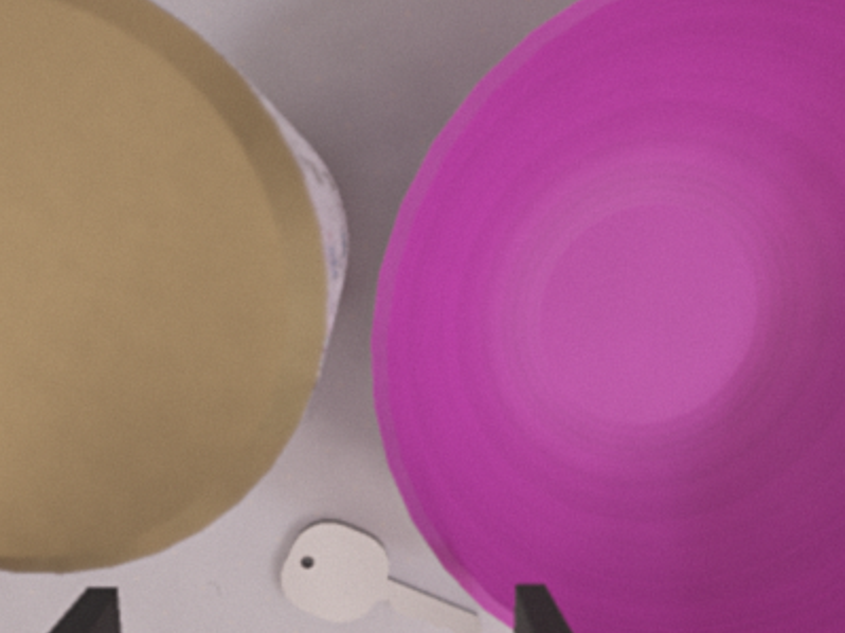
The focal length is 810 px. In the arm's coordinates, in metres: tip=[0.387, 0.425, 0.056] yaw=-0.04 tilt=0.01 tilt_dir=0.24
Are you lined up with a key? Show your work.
Key: pixel (358, 581)
Going straight down, the gripper lands at: (333, 482)
Gap right in the image ≈ 0.007 m
Gap up in the image ≈ -0.028 m
Image right, in the arm's axes = (cos(yaw), sin(yaw)) = (cos(-0.04), sin(-0.04)) = (0.999, -0.040)
Image up, in the arm's axes = (-sin(yaw), cos(yaw)) = (0.040, 0.999)
Move = gap right × image right + gap up × image up = 0.007 × (0.999, -0.040) + (-0.028) × (0.040, 0.999) = (0.006, -0.028) m
New position = tip + move = (0.387, 0.425) + (0.006, -0.028) = (0.393, 0.397) m
Length of the move = √(0.006² + (-0.028)²) = 0.029 m
Lined up (within 0.02 m)? 0.029 ≥ 0.02, so no
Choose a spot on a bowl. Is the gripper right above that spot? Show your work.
Bowl: pixel (738, 312)
Going straight down, the gripper lands at: (333, 482)
Gap right in the image ≈ 0.104 m
Gap up in the image ≈ 0.047 m
Image right, in the arm's axes = (cos(yaw), sin(yaw)) = (cos(-0.04), sin(-0.04)) = (0.999, -0.040)
Image up, in the arm's axes = (-sin(yaw), cos(yaw)) = (0.040, 0.999)
Move = gap right × image right + gap up × image up = 0.104 × (0.999, -0.040) + 0.047 × (0.040, 0.999) = (0.106, 0.043) m
New position = tip + move = (0.387, 0.425) + (0.106, 0.043) = (0.493, 0.468) m
Length of the move = √(0.106² + 0.043²) = 0.114 m
Lined up (within 0.02 m)? 0.114 ≥ 0.02, so no
